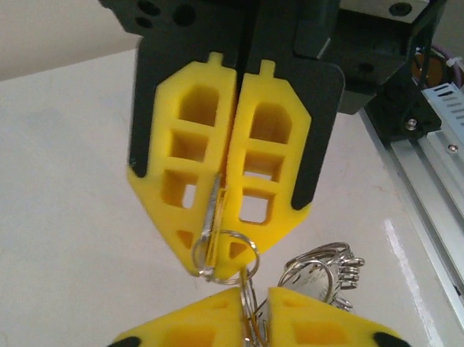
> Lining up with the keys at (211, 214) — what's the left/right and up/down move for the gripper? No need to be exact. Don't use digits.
One centimetre to the left, three centimetres up.
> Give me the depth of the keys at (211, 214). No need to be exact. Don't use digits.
Nine centimetres.
